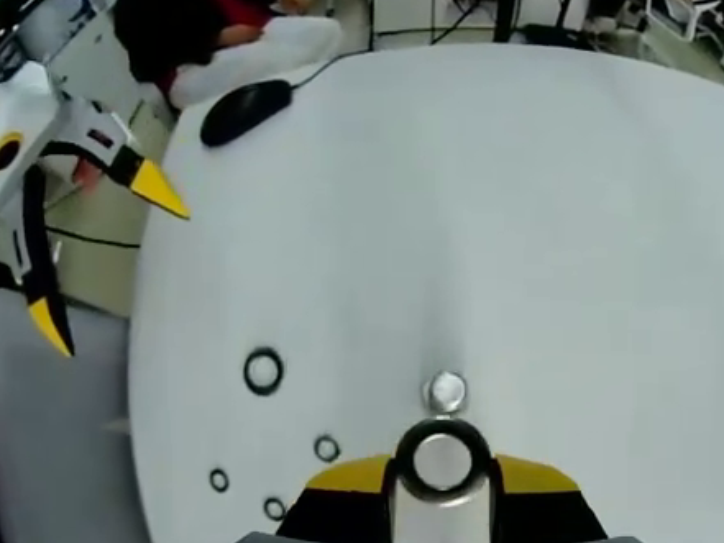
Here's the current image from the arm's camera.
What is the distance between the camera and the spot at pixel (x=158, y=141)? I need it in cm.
106.8 cm
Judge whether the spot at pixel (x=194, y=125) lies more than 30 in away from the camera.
no
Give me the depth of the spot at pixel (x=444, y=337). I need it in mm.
225 mm
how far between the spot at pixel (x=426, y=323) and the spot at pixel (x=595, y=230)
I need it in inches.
6.3 in
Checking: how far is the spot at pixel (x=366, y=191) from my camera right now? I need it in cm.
28.2 cm
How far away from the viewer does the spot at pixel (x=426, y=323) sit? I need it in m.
0.231 m
